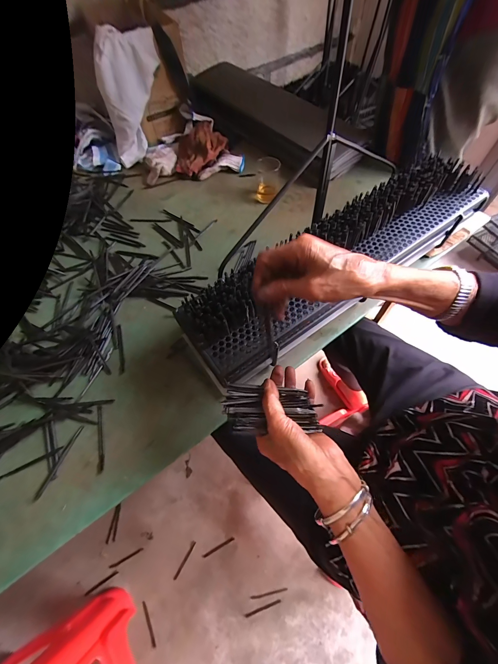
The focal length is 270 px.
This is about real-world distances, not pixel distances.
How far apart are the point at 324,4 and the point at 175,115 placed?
2.858ft

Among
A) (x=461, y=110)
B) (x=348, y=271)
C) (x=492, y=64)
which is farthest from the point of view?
(x=461, y=110)

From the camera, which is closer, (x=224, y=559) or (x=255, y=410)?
(x=255, y=410)

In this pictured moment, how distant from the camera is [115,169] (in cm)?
77.8

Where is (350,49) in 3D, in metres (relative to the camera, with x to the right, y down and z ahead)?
(0.486, -1.348, 1.300)

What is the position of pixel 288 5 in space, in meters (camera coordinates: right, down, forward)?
(0.145, -1.196, 0.998)

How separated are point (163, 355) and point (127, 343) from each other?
0.080 meters

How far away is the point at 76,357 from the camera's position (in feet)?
1.587

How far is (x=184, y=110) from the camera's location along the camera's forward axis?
0.742 meters

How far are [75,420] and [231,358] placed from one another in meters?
0.278

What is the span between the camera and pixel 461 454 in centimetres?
31.3

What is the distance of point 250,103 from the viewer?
0.757 metres

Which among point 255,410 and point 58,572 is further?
point 58,572

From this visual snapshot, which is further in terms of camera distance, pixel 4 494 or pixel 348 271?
pixel 4 494

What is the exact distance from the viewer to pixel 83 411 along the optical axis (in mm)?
447

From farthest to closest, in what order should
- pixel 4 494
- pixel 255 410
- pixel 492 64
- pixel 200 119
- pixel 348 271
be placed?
1. pixel 200 119
2. pixel 492 64
3. pixel 4 494
4. pixel 255 410
5. pixel 348 271

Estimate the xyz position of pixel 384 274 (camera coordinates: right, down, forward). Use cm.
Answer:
(13.9, -5.9, 27.8)

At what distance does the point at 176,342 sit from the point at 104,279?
0.237 metres

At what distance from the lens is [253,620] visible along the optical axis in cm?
74.7

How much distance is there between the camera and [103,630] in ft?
2.206

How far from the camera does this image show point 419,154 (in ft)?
1.966

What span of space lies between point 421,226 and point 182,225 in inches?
19.71

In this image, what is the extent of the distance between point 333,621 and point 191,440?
0.760m
